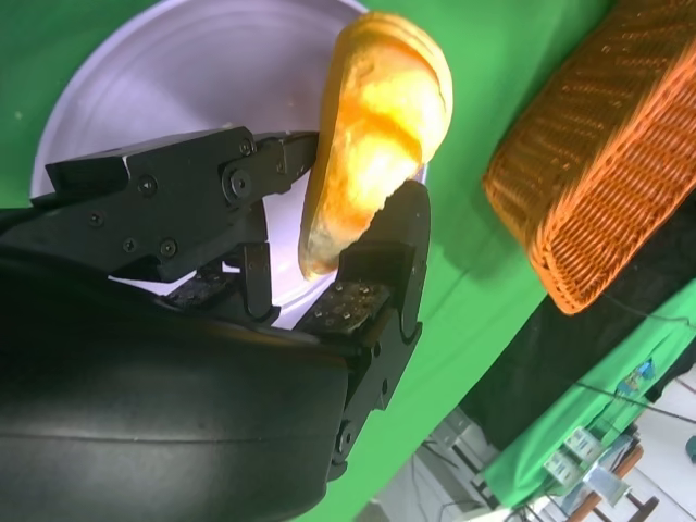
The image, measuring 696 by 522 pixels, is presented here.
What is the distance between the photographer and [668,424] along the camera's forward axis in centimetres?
158.2

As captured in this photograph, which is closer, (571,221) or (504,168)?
(504,168)

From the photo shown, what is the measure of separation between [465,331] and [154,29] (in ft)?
1.322

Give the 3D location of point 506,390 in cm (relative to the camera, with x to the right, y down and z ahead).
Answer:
(30.3, 26.1, 83.6)

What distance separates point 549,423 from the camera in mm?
777

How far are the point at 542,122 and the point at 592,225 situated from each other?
0.469ft

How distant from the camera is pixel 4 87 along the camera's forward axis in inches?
5.68

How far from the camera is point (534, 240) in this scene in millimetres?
268

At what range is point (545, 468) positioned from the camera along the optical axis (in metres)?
0.820

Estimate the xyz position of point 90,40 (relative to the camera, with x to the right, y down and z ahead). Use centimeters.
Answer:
(-9.5, -7.9, 15.1)

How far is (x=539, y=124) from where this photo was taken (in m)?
0.302

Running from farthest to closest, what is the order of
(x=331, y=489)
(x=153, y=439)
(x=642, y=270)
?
(x=642, y=270), (x=331, y=489), (x=153, y=439)

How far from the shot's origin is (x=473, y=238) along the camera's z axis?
37.1cm

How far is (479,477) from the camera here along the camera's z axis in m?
0.814

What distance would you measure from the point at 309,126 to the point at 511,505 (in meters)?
0.871

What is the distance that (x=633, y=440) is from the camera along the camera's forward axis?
4.639 ft

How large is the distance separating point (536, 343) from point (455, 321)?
483 mm

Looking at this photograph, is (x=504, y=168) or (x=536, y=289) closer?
(x=504, y=168)

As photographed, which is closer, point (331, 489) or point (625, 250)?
point (625, 250)

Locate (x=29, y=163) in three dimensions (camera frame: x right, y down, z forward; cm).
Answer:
(-12.4, -3.7, 15.9)

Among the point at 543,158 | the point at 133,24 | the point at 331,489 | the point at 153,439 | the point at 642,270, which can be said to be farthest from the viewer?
the point at 642,270

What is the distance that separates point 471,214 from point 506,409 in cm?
61.6
